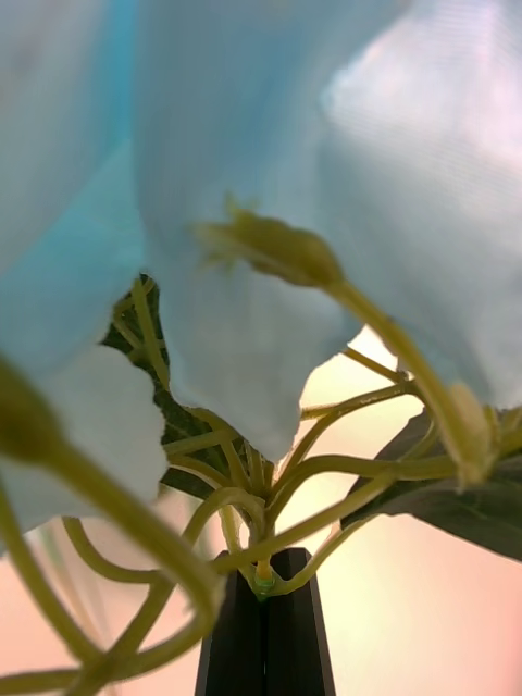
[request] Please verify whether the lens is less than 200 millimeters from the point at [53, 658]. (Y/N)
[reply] N
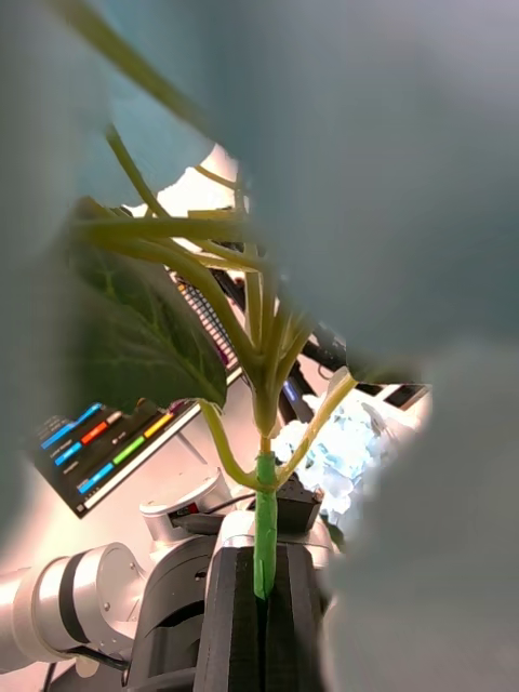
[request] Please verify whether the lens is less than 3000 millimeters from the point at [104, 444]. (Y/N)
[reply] Y
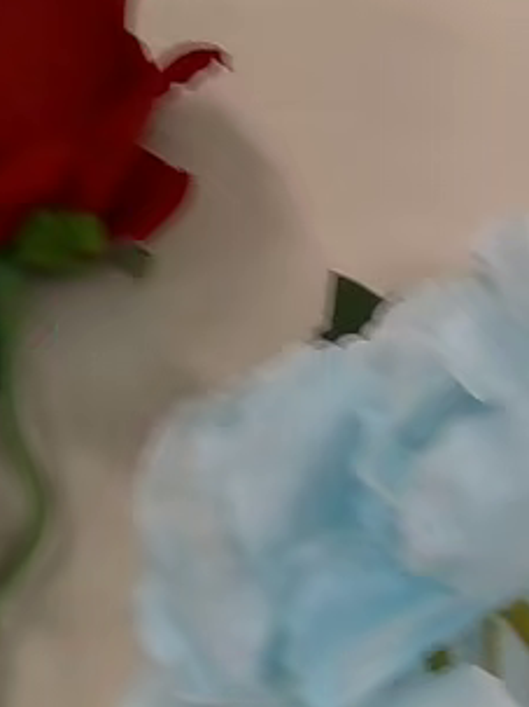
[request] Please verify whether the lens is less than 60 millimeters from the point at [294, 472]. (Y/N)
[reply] N
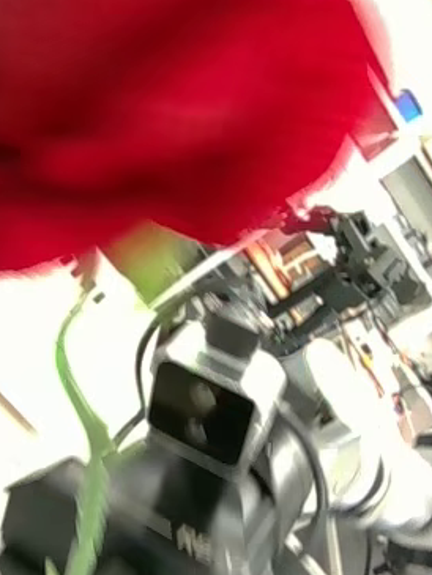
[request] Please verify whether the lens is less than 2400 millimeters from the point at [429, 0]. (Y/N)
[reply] N
